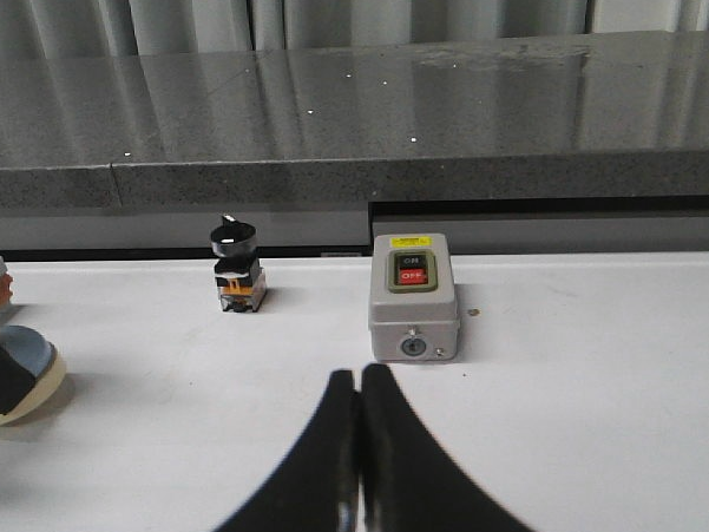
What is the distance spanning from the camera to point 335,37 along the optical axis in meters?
1.084

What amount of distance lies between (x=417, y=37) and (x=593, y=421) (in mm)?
879

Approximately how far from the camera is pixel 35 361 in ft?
1.214

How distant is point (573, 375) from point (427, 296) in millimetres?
106

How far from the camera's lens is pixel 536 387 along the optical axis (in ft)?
1.215

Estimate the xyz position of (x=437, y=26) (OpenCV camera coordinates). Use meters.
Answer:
(0.152, -0.441, 1.065)

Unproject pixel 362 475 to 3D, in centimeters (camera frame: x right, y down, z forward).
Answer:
(0.1, 3.2, 9.0)

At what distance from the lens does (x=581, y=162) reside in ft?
1.522

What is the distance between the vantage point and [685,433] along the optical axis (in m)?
0.331

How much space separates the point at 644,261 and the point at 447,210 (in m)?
0.170

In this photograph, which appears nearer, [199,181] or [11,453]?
[11,453]

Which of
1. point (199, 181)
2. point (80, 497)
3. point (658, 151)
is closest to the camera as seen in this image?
point (80, 497)

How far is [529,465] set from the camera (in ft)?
1.045

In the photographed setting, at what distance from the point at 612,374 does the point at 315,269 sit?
256mm

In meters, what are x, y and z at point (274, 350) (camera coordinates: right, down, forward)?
(-0.058, 0.061, 0.422)

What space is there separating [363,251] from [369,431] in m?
0.456

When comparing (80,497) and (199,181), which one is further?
(199,181)

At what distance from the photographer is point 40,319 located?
476 millimetres

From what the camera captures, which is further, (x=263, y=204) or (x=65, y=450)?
(x=263, y=204)

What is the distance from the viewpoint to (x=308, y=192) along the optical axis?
50.1cm

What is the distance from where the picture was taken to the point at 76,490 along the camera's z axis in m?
0.324

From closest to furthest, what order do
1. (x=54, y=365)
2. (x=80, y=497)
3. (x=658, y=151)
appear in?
(x=80, y=497), (x=54, y=365), (x=658, y=151)

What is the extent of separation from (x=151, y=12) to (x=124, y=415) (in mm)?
901
